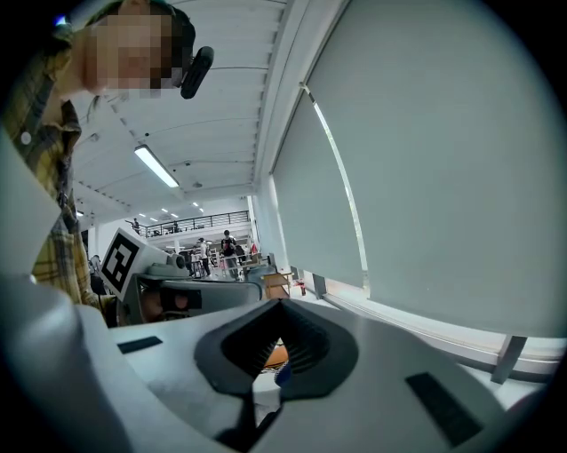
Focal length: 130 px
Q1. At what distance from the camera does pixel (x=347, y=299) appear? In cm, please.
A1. 117.9 cm

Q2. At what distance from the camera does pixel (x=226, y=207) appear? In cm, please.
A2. 493.5 cm

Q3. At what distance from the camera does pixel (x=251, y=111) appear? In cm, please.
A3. 146.7 cm

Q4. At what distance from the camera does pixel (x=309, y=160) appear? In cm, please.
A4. 119.7 cm

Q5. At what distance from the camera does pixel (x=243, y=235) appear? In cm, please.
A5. 494.2 cm

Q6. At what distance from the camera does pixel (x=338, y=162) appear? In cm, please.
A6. 84.8 cm

